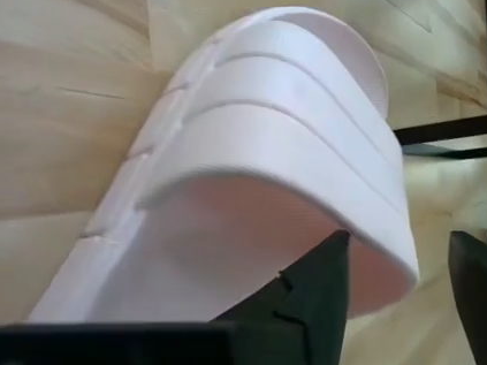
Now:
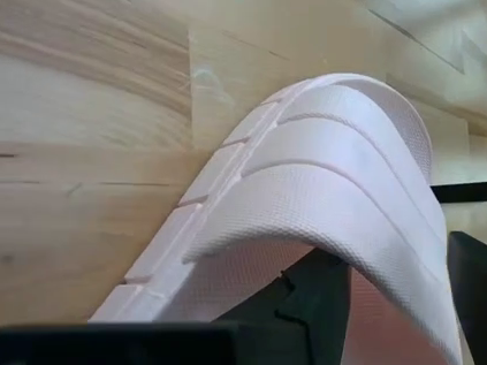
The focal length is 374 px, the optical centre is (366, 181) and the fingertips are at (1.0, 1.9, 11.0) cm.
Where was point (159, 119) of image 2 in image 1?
[117, 34]
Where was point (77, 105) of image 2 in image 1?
[32, 9]
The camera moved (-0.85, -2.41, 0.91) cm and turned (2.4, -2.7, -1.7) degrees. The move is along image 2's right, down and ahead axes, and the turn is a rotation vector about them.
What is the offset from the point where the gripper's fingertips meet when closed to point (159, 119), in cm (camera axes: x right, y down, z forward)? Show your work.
Same point in image 1: (117, 34)
Lens distortion: small
Corrected for the turn = (117, 34) rotated by (-2.4, 2.7, 1.7) degrees = (149, 49)
Parallax in y = 49 - 119 = -70 px
Pixels from centre = 49 - 181 = -132 px
Depth = (focal length · move down - pixels from centre · move ahead) / parallax = (374 · (-2.41) - (-132) · 0.91) / (-70) = (-901.34 - (-120.12)) / (-70) = -781.22 / (-70) = 11.2 cm
Right of the camera = (x - centre x) · depth / focal length = (159 - 366) · 11.2 / 374 = -6.2 cm
Down from the camera = (y - centre y) · depth / focal length = (119 - 181) · 11.2 / 374 = -1.9 cm
From the fingertips = (right, down, depth) - fingertips = (-6.2, -1.9, 11.2) - (1.0, 1.9, 11.0) = (-7.2, -3.8, 0.2) cm
Between the fingers? no
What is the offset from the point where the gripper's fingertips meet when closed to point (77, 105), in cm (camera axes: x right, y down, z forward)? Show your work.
Same point in image 1: (32, 9)
Lens distortion: small
Corrected for the turn = (32, 9) rotated by (-2.4, 2.7, 1.7) degrees = (73, 25)
Parallax in y = 25 - 105 = -80 px
Pixels from centre = 25 - 181 = -156 px
Depth = (focal length · move down - pixels from centre · move ahead) / parallax = (374 · (-2.41) - (-156) · 0.91) / (-80) = (-901.34 - (-141.96)) / (-80) = -759.38 / (-80) = 9.5 cm
Right of the camera = (x - centre x) · depth / focal length = (77 - 366) · 9.5 / 374 = -7.3 cm
Down from the camera = (y - centre y) · depth / focal length = (105 - 181) · 9.5 / 374 = -1.9 cm
From the fingertips = (right, down, depth) - fingertips = (-7.3, -1.9, 9.5) - (1.0, 1.9, 11.0) = (-8.3, -3.8, -1.5) cm
Between the fingers? no
